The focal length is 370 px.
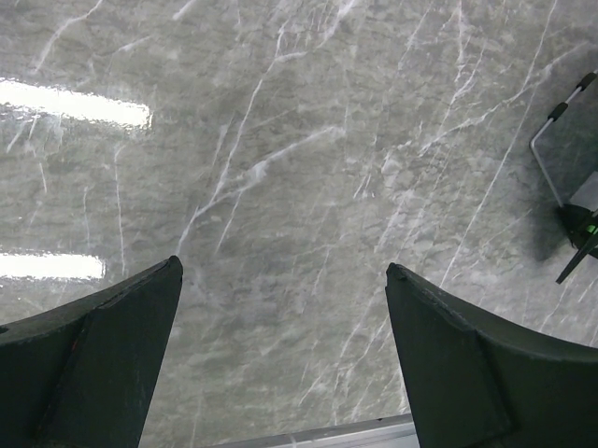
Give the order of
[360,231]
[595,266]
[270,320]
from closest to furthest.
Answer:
[270,320], [360,231], [595,266]

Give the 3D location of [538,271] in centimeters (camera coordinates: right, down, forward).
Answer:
(32.7, 6.1, 49.1)

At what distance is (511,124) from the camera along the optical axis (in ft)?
1.399

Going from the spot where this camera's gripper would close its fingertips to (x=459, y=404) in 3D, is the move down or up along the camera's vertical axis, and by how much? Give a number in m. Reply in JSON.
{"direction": "down", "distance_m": 0.023}

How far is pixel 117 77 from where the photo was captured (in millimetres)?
262

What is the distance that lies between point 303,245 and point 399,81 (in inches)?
7.34

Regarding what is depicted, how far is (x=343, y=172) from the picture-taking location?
1.141ft

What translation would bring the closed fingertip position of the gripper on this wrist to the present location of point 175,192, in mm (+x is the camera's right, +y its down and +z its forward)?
(-92, -44, 142)

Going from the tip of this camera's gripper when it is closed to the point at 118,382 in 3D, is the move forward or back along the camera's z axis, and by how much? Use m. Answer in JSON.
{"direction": "back", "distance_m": 0.052}

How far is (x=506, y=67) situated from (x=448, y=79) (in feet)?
0.293

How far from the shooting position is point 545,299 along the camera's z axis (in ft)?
1.664

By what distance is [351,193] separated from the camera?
1.165 ft

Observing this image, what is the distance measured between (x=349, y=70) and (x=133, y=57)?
18.3 centimetres

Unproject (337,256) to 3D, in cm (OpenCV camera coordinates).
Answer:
(3.9, 2.9, 36.1)

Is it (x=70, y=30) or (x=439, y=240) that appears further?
(x=439, y=240)

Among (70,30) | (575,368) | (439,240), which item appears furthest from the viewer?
(439,240)

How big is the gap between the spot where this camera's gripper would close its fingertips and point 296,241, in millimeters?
191

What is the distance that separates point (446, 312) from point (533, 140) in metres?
0.447

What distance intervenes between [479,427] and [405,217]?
32.3 cm

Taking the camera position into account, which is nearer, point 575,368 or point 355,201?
point 575,368

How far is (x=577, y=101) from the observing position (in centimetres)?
46.7

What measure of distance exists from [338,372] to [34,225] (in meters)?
0.306

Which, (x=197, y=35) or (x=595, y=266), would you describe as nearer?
(x=197, y=35)

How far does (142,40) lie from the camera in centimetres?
26.5

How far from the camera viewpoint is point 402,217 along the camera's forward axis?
384mm

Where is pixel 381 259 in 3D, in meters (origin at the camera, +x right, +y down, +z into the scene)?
(0.088, 0.035, 0.383)

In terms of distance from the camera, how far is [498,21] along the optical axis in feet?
1.290
